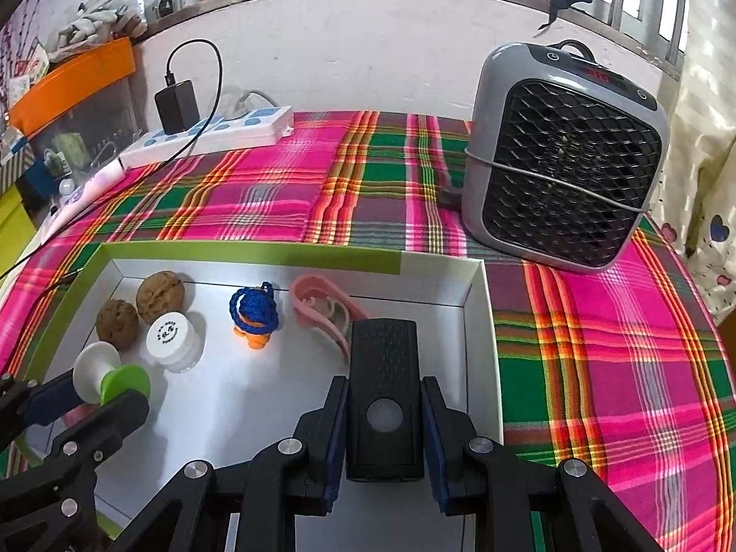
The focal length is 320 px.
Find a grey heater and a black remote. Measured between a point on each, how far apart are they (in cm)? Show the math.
Grey heater: pixel (566, 152), depth ≈ 12.4 cm
Black remote: pixel (384, 417), depth ≈ 10.5 cm
Offset in the image plane ≈ 14.8 cm
Depth offset = 12.4 − 10.5 = 1.9 cm
Straight-line distance = √(offset in the image plane² + depth offset²) = √(14.8² + 1.9²) = 14.9 cm
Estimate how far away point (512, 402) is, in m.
0.134
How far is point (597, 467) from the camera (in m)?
0.109
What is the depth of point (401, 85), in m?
0.374
